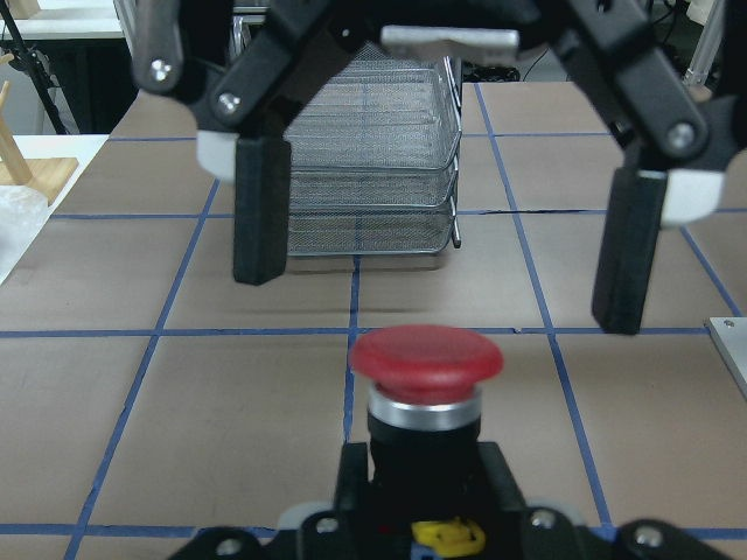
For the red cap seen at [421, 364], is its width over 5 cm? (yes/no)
No.
